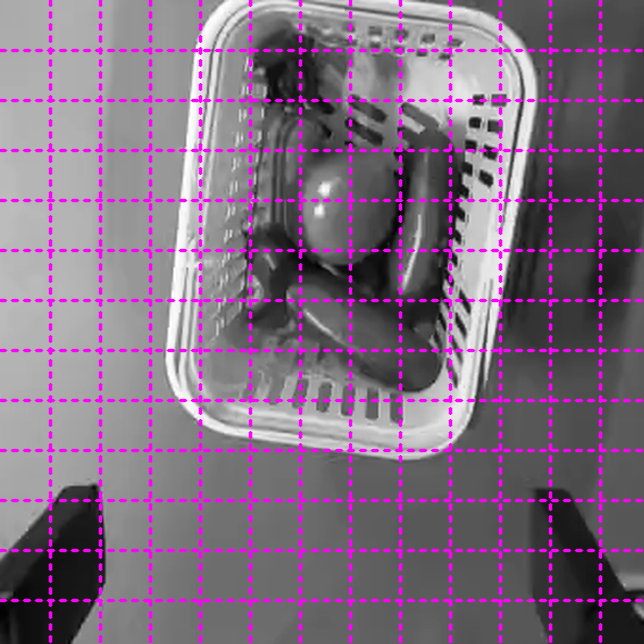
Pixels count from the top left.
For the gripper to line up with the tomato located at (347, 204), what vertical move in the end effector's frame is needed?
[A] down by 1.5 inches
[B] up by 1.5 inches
[B] up by 1.5 inches

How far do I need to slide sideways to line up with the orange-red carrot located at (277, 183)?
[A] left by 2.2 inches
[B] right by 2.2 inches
[A] left by 2.2 inches

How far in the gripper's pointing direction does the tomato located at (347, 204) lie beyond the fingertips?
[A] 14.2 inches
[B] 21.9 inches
[A] 14.2 inches

